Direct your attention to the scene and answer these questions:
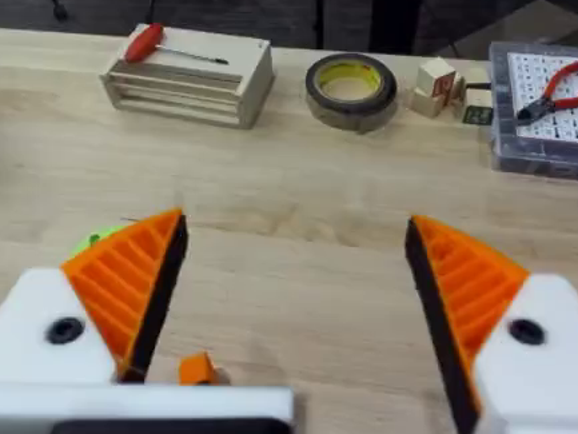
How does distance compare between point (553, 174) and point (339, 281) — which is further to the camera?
point (553, 174)

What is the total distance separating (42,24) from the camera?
2318 mm

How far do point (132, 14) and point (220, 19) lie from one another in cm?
43.9

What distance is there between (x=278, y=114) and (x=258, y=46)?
87 mm

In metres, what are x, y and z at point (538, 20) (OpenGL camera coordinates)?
(0.997, 0.787, -1.942)

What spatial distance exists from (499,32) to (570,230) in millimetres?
1691

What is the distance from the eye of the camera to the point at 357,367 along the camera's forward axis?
1.376 ft

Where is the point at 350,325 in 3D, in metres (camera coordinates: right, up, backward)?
(0.055, -0.097, -0.442)

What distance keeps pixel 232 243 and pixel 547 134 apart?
1.149 ft

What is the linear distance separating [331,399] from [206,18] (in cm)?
221.9

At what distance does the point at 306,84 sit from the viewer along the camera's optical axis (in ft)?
1.950

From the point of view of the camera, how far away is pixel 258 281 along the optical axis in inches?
18.51

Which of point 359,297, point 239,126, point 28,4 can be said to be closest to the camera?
point 359,297

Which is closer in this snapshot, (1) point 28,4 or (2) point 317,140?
(2) point 317,140

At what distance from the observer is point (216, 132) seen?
0.588 m

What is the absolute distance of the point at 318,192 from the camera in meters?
0.529

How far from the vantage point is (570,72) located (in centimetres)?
56.2

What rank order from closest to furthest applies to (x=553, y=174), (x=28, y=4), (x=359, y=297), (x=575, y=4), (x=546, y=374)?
(x=546, y=374) < (x=359, y=297) < (x=553, y=174) < (x=575, y=4) < (x=28, y=4)

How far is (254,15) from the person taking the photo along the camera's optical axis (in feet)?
7.472

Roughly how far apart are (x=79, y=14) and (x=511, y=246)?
2.463m

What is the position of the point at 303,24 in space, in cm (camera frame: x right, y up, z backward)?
(6.6, 88.4, -221.8)

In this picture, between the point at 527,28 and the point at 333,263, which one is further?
the point at 527,28

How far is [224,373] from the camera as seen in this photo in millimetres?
422
